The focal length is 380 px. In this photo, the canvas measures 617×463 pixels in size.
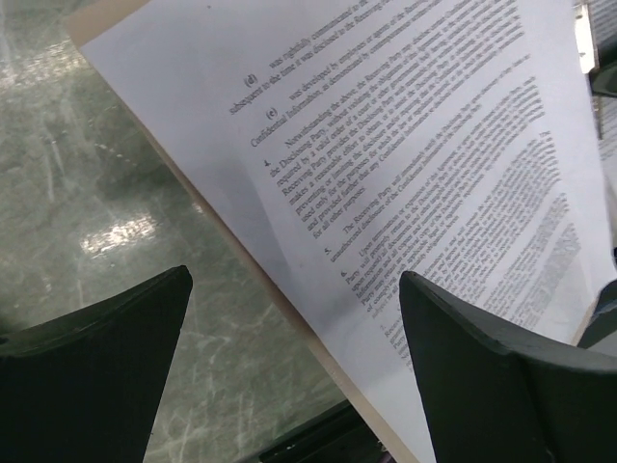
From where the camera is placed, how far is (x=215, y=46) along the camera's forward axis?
0.439 ft

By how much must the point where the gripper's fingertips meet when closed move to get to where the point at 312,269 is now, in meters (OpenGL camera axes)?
(0.008, 0.002, -0.016)

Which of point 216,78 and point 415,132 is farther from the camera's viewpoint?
point 415,132

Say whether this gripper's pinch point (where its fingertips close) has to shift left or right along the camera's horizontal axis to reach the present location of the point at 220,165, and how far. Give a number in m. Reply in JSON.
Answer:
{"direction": "left", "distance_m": 0.027}

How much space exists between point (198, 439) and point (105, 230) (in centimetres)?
18.3

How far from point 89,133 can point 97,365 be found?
0.150 meters

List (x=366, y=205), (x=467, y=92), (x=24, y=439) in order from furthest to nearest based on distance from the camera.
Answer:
(x=467, y=92)
(x=366, y=205)
(x=24, y=439)

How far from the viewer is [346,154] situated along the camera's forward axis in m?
0.167

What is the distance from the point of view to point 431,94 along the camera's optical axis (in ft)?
0.606

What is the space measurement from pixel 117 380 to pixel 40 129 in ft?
0.501

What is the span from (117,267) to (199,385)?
109 millimetres

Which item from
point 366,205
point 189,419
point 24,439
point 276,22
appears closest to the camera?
point 24,439

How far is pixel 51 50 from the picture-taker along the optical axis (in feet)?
0.580

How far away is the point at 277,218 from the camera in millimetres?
154

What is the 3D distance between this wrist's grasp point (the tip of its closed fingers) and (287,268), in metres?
0.011

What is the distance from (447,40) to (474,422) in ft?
0.571

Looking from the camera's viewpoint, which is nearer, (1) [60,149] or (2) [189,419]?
(1) [60,149]

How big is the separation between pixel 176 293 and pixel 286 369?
18.5 centimetres

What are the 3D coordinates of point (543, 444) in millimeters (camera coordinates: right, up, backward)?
(40, -36, -63)

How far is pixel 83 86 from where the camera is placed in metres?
0.186

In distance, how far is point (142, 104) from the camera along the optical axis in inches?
4.97

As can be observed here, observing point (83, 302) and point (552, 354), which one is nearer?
point (552, 354)

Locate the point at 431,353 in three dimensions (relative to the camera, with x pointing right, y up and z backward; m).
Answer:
(0.037, -0.035, -0.112)

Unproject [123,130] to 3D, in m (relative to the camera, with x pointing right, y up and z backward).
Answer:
(-0.097, 0.055, -0.199)

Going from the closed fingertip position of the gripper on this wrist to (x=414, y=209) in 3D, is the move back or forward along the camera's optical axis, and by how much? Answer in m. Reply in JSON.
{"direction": "forward", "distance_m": 0.040}

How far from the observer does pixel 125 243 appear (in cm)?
22.0

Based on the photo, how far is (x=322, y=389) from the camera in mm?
321
